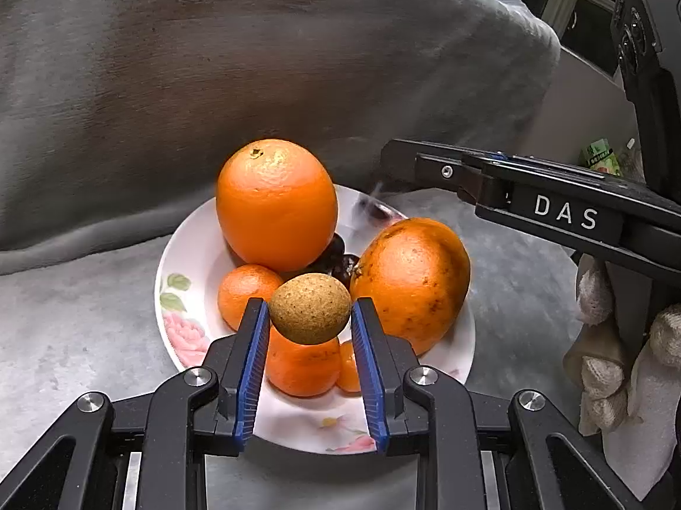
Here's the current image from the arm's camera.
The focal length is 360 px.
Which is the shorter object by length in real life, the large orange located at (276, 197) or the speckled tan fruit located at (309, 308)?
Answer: The speckled tan fruit
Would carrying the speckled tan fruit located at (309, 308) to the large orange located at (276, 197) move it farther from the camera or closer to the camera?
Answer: Farther
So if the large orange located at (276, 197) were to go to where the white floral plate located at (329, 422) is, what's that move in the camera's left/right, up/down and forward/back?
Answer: Right: 2.4 cm, down: 10.1 cm, back: 2.2 cm
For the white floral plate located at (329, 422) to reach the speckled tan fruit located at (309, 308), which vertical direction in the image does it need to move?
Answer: Up
